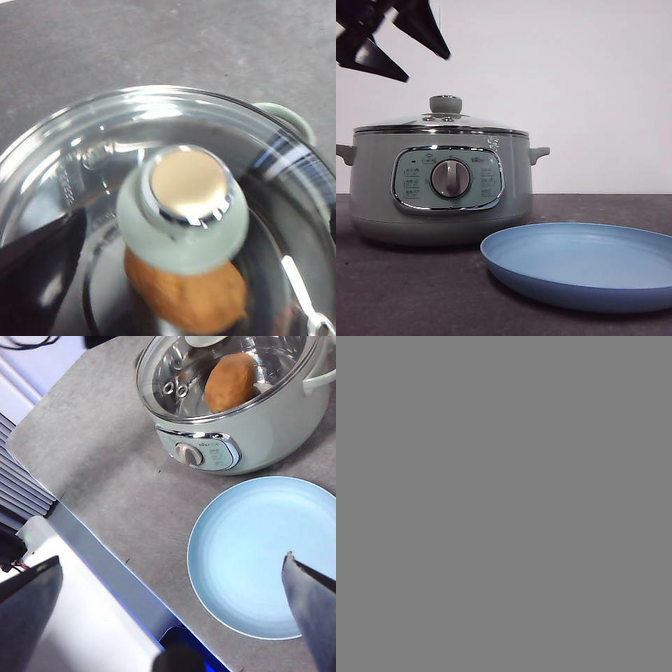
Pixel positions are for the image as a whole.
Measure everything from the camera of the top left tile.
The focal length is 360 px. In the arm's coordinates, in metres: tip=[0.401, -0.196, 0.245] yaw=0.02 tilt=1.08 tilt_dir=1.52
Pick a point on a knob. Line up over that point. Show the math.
Knob: pixel (183, 197)
Where the gripper would land: (185, 322)
Error right in the image ≈ -0.009 m
Error up in the image ≈ 0.030 m
Image right, in the arm's axes = (cos(yaw), sin(yaw)) = (cos(0.02), sin(0.02)) = (1.000, 0.020)
Image up, in the arm's axes = (-sin(yaw), cos(yaw)) = (-0.020, 1.000)
Move = error right * image right + error up * image up = -0.009 * (1.000, 0.020) + 0.030 * (-0.020, 1.000) = (-0.010, 0.030) m
New position = tip + move = (0.401, -0.196) + (-0.010, 0.030) = (0.391, -0.166) m
Distance to move = sqrt((-0.010)^2 + 0.030^2) = 0.032 m
Lined up to begin with (within 0.02 m)? 0.032 >= 0.02, so no
